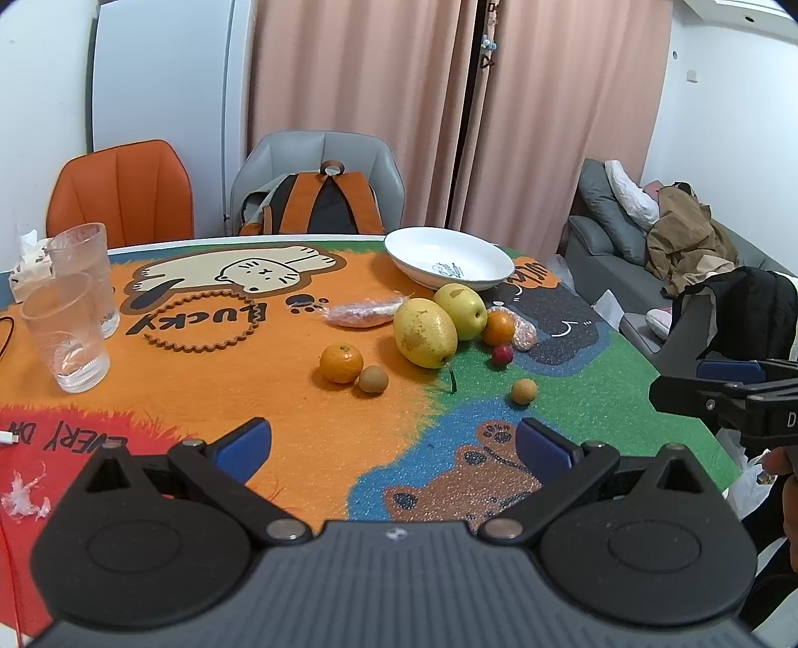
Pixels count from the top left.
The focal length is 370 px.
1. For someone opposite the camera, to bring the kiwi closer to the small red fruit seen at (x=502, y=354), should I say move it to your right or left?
left
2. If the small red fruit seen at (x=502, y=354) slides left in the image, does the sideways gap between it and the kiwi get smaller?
yes
